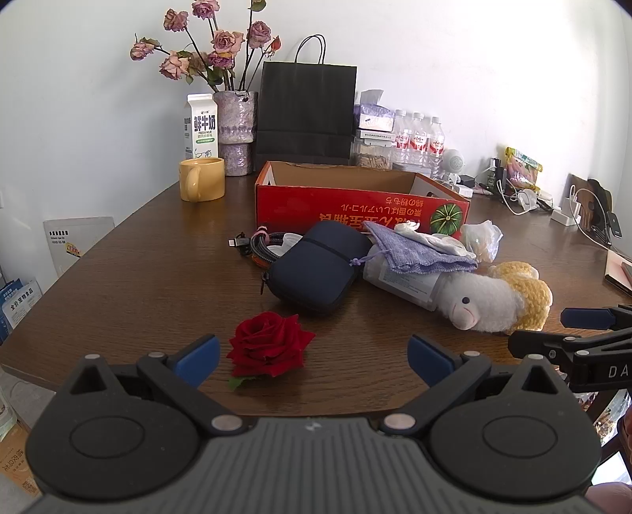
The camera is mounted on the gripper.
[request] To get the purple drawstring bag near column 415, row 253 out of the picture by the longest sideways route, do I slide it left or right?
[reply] Left.
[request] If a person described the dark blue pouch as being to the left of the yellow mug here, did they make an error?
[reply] Yes.
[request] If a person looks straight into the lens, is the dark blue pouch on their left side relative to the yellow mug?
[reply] Yes.
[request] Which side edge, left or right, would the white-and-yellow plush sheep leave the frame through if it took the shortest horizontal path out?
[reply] Right.
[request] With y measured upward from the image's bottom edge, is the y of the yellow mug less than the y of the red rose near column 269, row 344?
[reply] No.
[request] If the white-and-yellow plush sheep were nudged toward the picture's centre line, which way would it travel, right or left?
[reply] Left.
